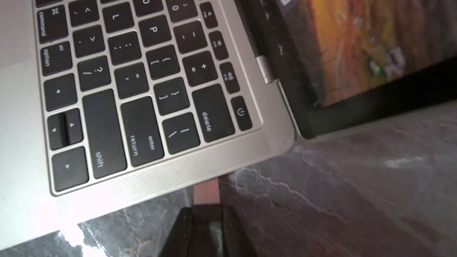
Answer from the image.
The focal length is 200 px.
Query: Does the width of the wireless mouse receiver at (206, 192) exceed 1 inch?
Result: No
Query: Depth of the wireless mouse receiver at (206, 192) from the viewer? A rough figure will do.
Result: 9 centimeters
